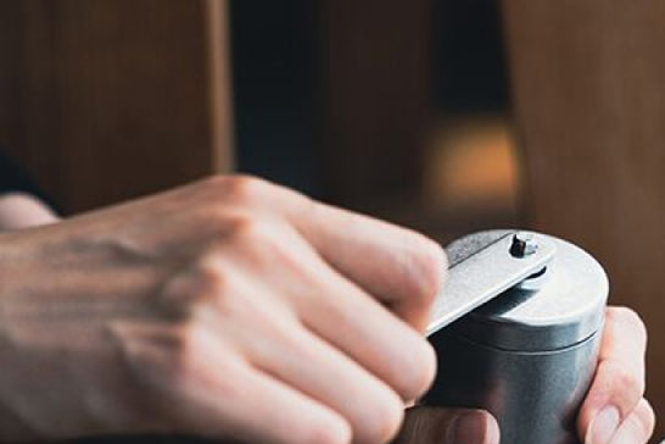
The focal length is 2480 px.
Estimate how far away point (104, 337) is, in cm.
64.1
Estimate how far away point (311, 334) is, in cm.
64.8
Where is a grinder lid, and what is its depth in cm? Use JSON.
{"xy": [537, 300], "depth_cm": 70.6}
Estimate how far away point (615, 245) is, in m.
1.138
